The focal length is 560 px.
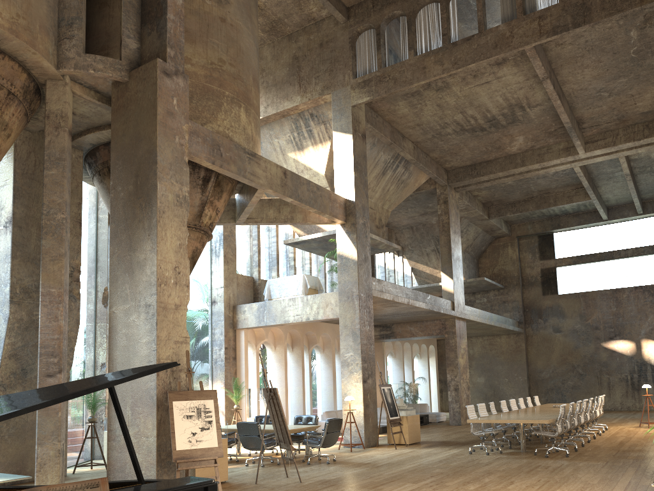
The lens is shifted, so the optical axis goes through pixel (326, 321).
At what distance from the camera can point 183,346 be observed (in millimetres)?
8288

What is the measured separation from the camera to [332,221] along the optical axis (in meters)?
14.4

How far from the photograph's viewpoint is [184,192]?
858 centimetres

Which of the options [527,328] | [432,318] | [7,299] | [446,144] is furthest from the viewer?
[527,328]

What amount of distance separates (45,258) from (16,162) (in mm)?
2941

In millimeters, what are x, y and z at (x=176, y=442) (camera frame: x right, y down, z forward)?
(-1997, 1608, 7450)

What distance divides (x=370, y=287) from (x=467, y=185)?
28.9 ft

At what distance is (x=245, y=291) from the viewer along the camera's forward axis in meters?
17.6

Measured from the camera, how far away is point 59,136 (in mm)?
8539

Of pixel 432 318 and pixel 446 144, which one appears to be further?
pixel 432 318

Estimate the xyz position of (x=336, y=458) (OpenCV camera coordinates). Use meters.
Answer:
(0.20, 2.92, 11.94)

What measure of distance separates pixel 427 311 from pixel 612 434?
637 cm

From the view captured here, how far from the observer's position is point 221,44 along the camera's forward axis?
1113 centimetres

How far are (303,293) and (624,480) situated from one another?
32.4 ft

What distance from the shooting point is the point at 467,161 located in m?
20.1

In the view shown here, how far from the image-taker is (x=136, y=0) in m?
8.95

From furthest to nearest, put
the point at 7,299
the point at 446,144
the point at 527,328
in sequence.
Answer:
the point at 527,328
the point at 446,144
the point at 7,299

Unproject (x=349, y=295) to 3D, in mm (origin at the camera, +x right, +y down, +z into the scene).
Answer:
(560, -671, 14262)

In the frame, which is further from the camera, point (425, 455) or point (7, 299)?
point (425, 455)

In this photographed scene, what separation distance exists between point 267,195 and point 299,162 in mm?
1763

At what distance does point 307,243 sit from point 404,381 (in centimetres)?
1002

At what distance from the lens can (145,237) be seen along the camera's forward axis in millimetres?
8193

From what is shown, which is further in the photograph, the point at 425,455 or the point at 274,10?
the point at 274,10
